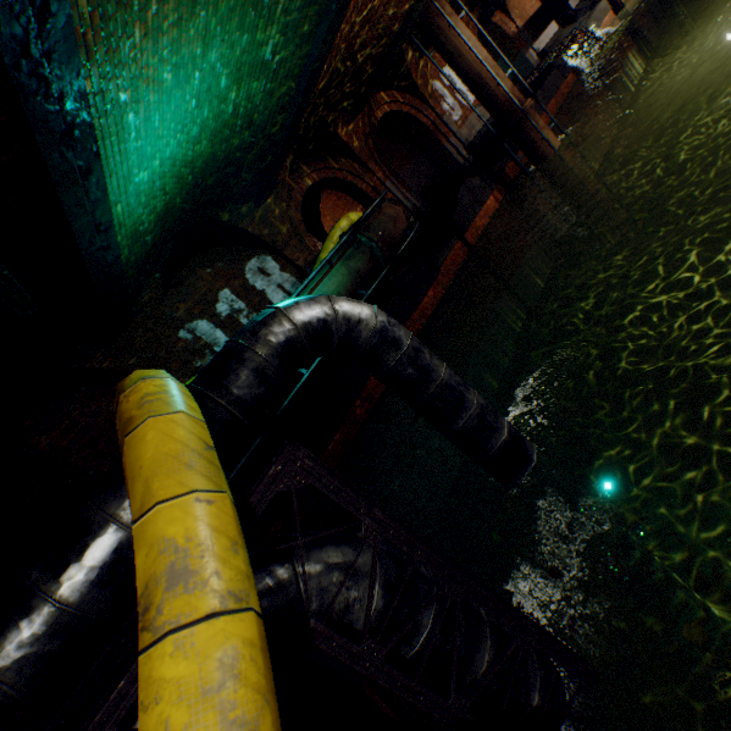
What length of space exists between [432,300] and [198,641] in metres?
10.8

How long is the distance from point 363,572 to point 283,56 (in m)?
7.54

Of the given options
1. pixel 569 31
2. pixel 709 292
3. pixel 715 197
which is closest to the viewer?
pixel 709 292

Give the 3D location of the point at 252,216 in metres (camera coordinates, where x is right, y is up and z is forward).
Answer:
(-3.11, 4.08, 10.68)

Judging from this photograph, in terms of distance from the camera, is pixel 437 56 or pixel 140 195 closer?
pixel 140 195

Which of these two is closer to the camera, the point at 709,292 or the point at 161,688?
the point at 161,688

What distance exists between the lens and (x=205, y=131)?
21.0ft

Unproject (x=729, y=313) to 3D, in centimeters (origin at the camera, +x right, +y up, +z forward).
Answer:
(810, 118, 864)

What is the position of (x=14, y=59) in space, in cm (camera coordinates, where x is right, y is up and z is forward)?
(-232, 203, 259)

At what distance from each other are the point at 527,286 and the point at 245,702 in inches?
558

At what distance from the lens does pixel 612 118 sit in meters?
19.4

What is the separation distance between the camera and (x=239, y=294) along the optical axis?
439 inches

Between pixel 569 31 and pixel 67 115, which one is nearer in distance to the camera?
pixel 67 115

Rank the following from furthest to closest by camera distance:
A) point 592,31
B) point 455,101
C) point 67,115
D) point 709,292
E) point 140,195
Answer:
point 592,31, point 455,101, point 709,292, point 140,195, point 67,115

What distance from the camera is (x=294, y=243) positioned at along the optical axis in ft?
39.2

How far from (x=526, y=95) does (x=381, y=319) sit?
64.0ft

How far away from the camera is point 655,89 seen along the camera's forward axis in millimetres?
19702

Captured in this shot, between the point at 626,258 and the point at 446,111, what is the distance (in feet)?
32.9

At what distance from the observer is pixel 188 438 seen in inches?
73.5

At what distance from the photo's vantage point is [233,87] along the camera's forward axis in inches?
240

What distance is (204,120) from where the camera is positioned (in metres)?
6.14

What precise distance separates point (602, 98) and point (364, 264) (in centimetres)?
1979

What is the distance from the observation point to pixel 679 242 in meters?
11.3
